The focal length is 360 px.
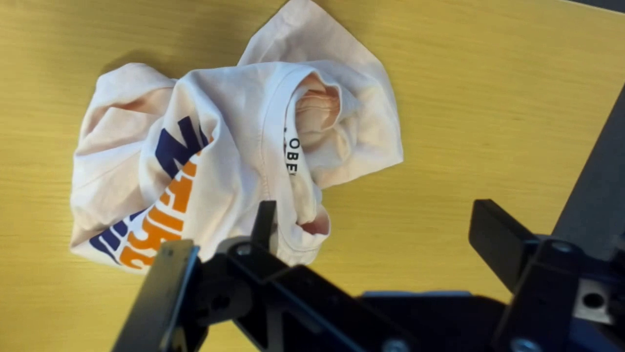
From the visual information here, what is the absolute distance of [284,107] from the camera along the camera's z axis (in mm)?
237

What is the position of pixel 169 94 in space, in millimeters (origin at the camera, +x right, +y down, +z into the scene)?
(-106, -61, 265)

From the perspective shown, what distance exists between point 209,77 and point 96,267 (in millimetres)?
204

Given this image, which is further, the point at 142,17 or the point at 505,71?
the point at 505,71

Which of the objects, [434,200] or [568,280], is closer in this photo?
[568,280]

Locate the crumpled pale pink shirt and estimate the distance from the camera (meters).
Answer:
[234,122], 0.241 meters

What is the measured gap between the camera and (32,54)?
0.798 feet

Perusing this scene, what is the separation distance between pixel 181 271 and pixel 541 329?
3.49 inches

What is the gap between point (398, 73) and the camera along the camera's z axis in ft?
0.988

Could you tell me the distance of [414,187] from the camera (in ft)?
1.147

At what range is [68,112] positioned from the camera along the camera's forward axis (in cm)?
26.2

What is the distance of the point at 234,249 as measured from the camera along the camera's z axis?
0.115 m

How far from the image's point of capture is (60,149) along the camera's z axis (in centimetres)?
27.1

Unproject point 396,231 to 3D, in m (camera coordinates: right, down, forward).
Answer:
(0.086, 0.056, 0.366)

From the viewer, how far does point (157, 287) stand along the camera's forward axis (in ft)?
0.315

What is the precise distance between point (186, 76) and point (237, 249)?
157 mm

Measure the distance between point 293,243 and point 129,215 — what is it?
4.82 inches

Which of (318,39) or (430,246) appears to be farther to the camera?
(430,246)

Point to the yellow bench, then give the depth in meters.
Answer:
(463, 122), 0.333 meters
